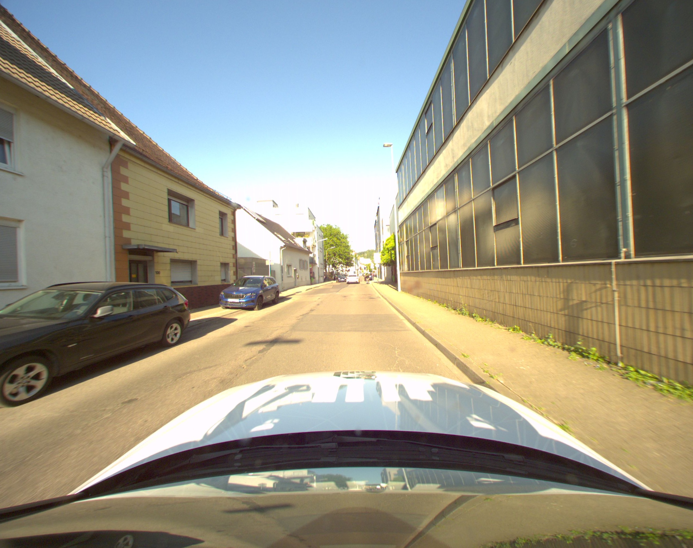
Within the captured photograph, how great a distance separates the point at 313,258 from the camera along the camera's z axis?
4145cm

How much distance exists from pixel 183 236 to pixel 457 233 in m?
11.8

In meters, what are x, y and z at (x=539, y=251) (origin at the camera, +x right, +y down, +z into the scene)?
(3.53, -0.39, 4.85)

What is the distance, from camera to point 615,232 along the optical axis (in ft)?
11.1

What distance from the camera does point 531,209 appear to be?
16.4 ft

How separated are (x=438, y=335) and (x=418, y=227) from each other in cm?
852

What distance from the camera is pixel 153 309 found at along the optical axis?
20.8 ft

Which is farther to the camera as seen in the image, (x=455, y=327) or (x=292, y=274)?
(x=292, y=274)

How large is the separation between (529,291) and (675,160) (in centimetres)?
271

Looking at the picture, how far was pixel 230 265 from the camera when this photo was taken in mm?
15995

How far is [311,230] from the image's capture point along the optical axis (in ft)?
134

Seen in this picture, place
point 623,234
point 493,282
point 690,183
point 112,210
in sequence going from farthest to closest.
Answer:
point 112,210 → point 493,282 → point 623,234 → point 690,183

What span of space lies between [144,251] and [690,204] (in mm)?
12319

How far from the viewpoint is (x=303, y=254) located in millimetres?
34789

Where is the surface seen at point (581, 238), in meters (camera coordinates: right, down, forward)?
(3.52, -0.51, 3.96)

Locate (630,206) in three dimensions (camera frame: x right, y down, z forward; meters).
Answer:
(3.55, -0.83, 3.30)

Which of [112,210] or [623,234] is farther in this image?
[112,210]

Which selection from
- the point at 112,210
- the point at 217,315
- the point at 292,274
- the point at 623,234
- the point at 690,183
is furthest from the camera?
the point at 292,274

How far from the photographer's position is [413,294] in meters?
14.4

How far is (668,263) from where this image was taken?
109 inches

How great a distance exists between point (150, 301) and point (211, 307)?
26.7ft

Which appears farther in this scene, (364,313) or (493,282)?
(364,313)

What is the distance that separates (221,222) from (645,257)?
17478mm
